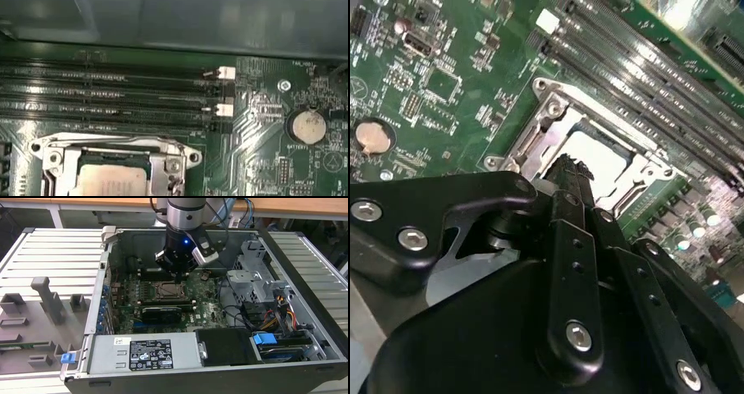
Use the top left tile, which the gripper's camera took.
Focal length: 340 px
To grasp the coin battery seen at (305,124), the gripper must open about 2 centimeters.
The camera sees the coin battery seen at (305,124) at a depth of 20 centimeters.
